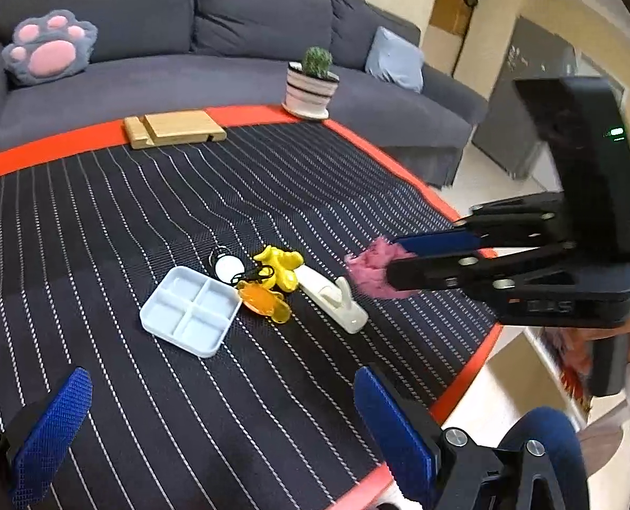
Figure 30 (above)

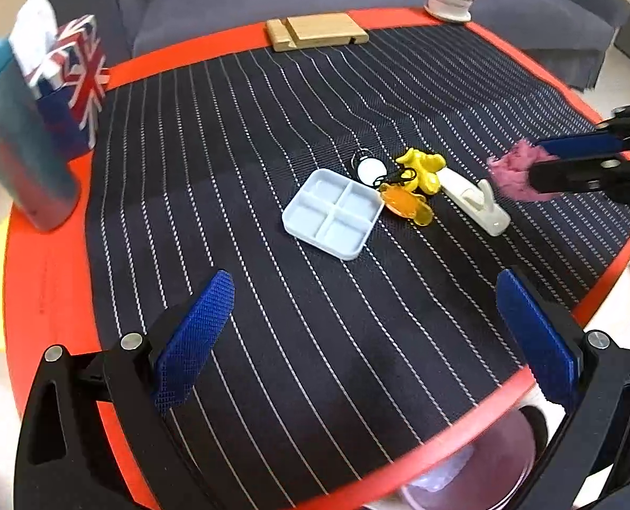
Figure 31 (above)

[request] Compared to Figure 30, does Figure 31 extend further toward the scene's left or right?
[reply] left
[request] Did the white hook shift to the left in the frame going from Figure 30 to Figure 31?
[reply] no
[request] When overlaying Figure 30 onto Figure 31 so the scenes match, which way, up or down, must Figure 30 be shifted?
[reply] up
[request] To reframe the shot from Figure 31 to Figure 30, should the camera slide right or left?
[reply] right
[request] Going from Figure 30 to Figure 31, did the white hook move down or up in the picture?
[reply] up
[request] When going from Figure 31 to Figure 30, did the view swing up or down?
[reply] up
